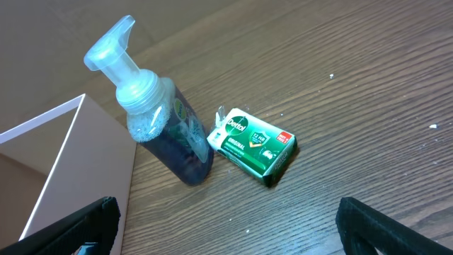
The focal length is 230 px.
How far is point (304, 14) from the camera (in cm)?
40.0
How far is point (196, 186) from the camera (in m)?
0.264
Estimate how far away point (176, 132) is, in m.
0.215
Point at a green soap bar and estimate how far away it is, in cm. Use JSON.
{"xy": [250, 142], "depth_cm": 23.9}
